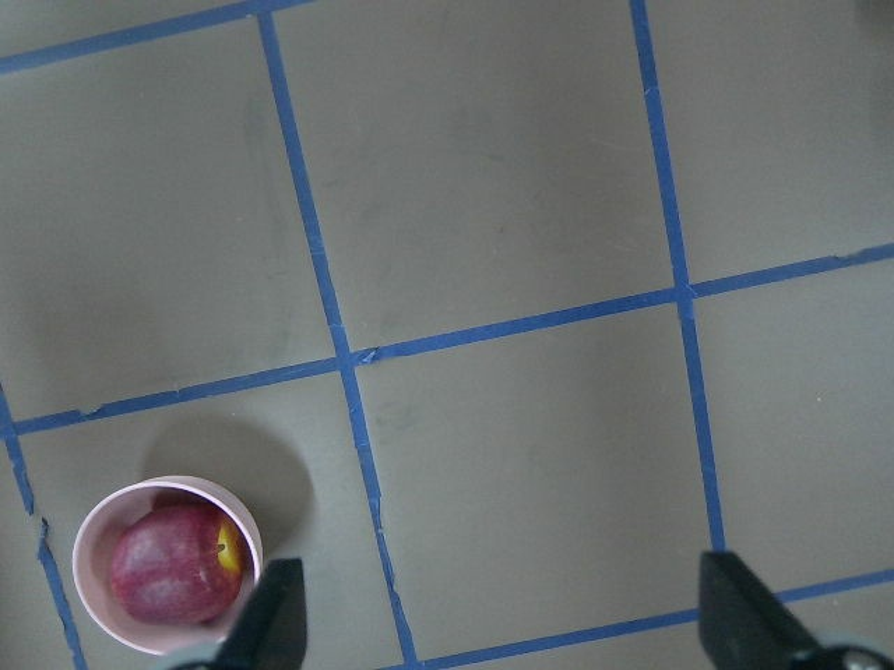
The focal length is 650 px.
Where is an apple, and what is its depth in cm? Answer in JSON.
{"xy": [178, 559], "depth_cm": 41.2}
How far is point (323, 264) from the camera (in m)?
0.437
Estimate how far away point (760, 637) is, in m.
0.117
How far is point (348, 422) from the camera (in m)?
0.455
